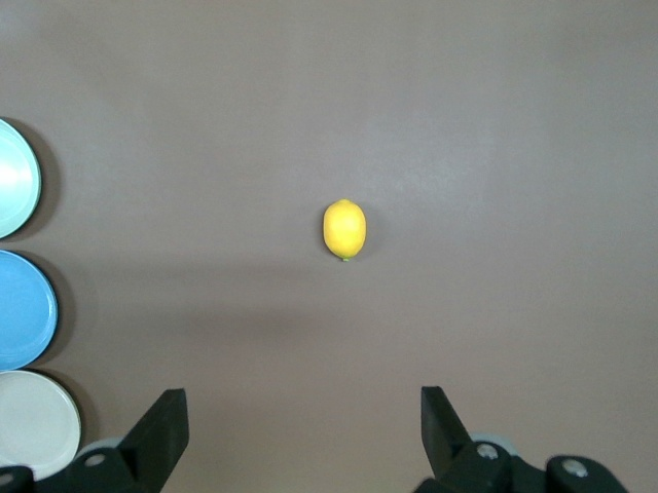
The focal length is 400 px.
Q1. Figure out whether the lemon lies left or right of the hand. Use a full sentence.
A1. The lateral correction needed for the lemon is to the right.

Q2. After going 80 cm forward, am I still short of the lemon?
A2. No

